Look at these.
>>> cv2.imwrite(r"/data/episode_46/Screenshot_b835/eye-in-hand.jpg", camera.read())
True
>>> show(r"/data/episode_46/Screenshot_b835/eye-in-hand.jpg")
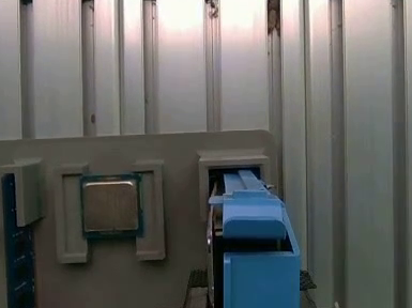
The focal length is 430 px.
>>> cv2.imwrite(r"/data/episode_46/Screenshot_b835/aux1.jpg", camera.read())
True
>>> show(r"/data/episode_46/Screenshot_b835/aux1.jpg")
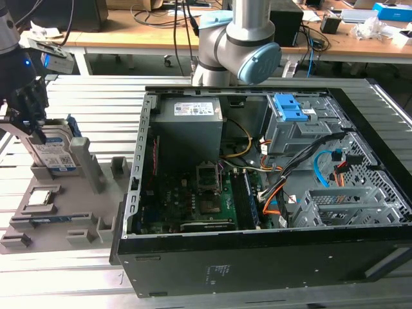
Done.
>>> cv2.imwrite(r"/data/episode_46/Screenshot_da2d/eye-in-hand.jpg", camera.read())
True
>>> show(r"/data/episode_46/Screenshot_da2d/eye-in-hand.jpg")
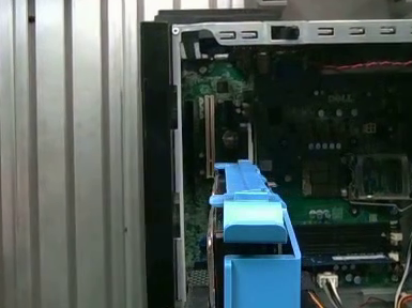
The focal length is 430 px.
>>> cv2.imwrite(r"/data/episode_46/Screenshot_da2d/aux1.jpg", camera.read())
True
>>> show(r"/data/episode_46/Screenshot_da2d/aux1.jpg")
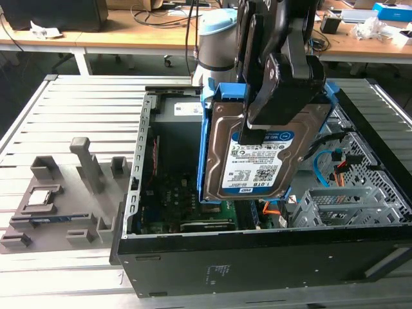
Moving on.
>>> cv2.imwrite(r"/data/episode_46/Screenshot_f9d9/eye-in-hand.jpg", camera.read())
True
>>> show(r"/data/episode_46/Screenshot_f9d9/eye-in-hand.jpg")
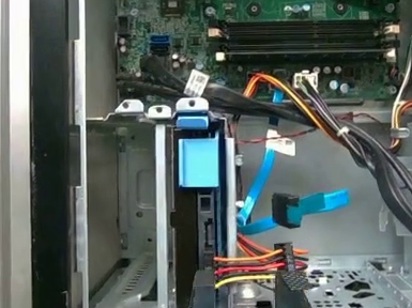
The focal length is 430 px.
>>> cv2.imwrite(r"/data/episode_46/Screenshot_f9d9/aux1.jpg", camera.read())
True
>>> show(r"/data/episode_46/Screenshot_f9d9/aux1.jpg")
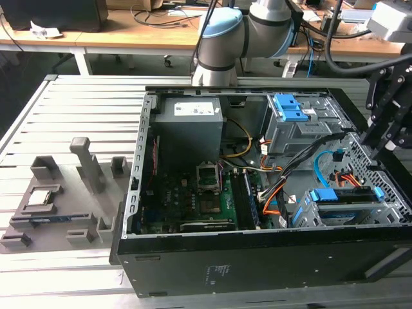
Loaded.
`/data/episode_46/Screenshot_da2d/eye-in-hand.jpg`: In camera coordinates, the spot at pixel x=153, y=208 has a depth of 0.297 m.
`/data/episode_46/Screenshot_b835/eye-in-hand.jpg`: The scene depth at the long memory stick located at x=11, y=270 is 0.248 m.
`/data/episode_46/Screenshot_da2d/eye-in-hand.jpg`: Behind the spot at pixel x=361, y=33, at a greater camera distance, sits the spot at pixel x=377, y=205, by 0.164 m.
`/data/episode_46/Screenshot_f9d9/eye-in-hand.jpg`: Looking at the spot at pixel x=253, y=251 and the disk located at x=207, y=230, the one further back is the spot at pixel x=253, y=251.
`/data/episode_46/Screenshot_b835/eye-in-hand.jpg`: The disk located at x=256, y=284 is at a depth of 0.117 m.
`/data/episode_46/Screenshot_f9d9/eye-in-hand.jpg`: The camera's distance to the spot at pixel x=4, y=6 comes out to 0.395 m.
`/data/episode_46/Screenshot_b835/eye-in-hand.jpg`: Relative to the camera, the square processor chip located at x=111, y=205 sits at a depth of 0.256 m.
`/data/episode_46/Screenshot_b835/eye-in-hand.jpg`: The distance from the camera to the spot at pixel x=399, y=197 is 0.274 m.
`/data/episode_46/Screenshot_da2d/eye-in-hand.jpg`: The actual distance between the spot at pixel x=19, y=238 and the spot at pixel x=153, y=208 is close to 0.253 m.
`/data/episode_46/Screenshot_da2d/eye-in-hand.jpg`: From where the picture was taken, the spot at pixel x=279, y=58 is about 0.428 m away.
